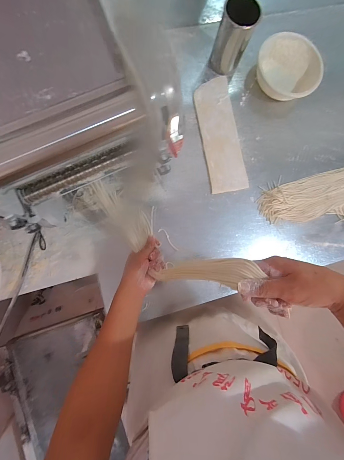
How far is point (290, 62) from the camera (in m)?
0.668
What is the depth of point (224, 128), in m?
0.677
